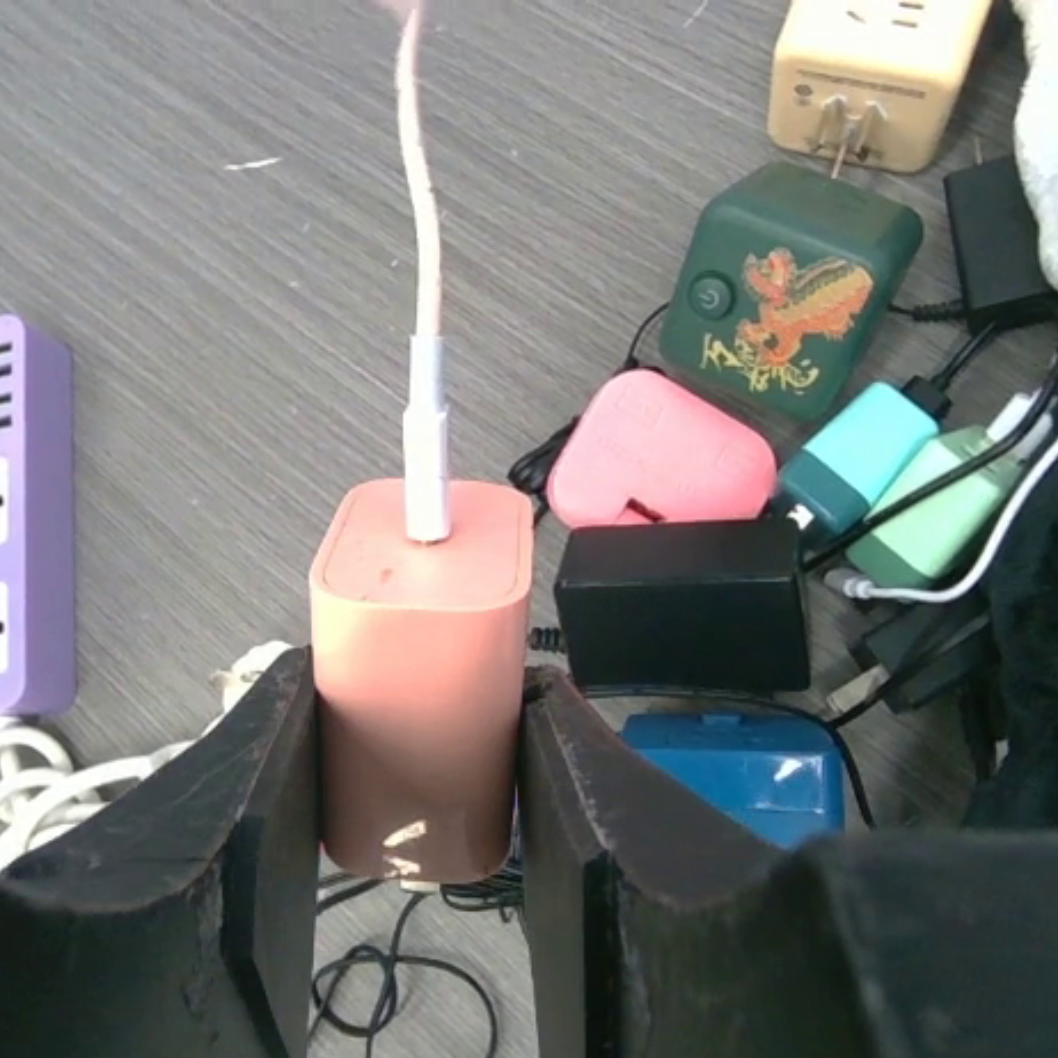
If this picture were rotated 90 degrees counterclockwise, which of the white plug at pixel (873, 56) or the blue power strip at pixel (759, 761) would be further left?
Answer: The white plug
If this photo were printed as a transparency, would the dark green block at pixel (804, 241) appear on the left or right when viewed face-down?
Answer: Left
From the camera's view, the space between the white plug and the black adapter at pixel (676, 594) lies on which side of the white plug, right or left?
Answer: Left
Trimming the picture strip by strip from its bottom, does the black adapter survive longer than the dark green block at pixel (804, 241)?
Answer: No
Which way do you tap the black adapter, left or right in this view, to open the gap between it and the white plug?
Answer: Left
